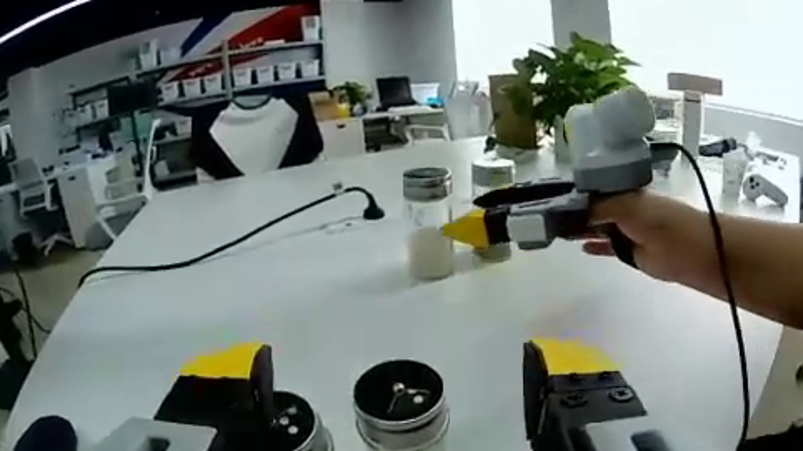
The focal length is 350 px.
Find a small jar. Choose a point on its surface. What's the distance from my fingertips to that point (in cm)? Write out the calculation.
Where the fingertips would meet: pixel (394, 328), depth ≈ 12.4 cm
Small jar: pixel (428, 187), depth ≈ 36.9 cm
Ahead = object depth − fingertip depth = 36.9 − 12.4 = 24.5 cm
Right of the fingertips ≈ 3.2 cm
Down from the fingertips ≈ -5.7 cm
Distance = √(ahead² + right² + down²) = √(24.5² + 3.2² + (-5.7)²) = 25.4 cm
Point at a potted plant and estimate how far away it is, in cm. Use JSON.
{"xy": [573, 75], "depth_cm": 81.5}
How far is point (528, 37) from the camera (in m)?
2.993
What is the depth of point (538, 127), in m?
1.067
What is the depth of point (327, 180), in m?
0.895
